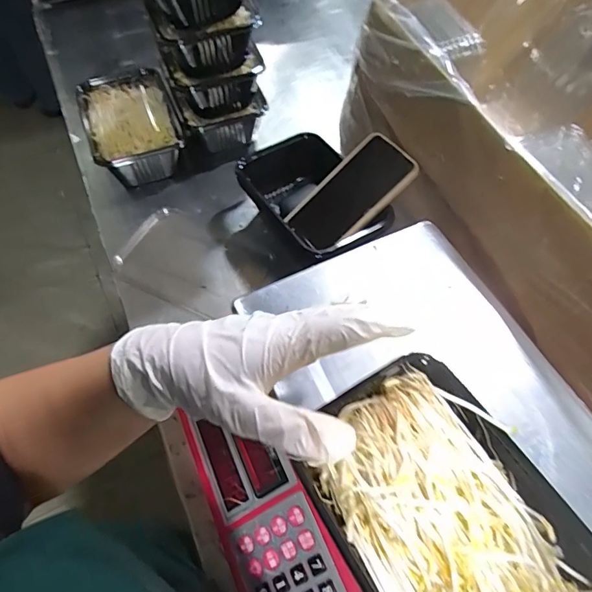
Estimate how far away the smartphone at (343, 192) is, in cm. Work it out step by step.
Edges: (400, 148), (305, 243)
True size parallel to the image plane ≈ 15.5 cm
Apparent size = sqrt((400 - 305)^2 + (243 - 148)^2) = 134 px
Focal length ≈ 450 px
Distance = focal length * true size / apparent size = 450 * 15.5 / 134 = 52.1 cm
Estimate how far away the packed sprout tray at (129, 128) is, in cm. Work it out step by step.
Edges: (116, 73), (149, 184)
True size parallel to the image plane ≈ 16.2 cm
Apparent size = sqrt((149 - 116)^2 + (184 - 73)^2) = 116 px
Distance = focal length * true size / apparent size = 450 * 16.2 / 116 = 62.8 cm
